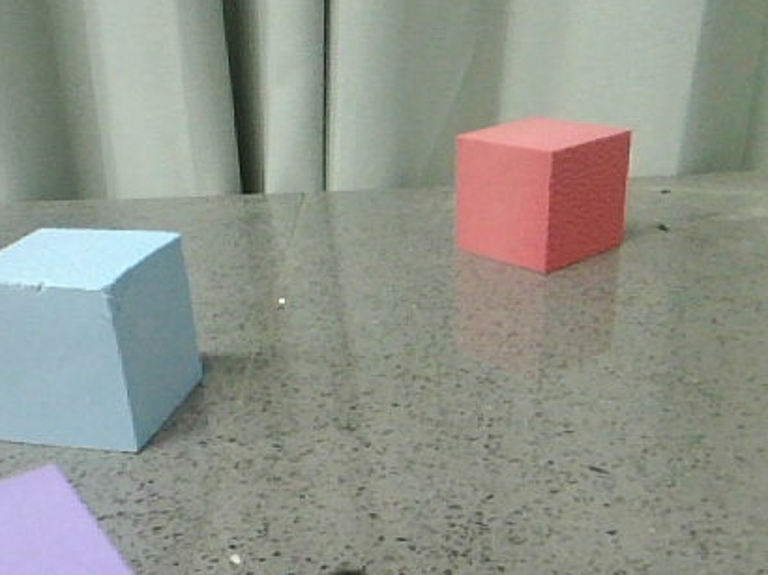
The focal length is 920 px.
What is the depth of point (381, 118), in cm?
60.2
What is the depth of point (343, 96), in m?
0.596
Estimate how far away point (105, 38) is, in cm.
59.9
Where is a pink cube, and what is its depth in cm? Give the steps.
Location: (540, 182)
Endpoints: (457, 195), (624, 195)
Span in pixels = 624 - 457 = 167 px
True span ≈ 8.2 cm
Distance from the camera = focal length · true span / span in pixels = 920 · 8.2 / 167 = 45.2 cm
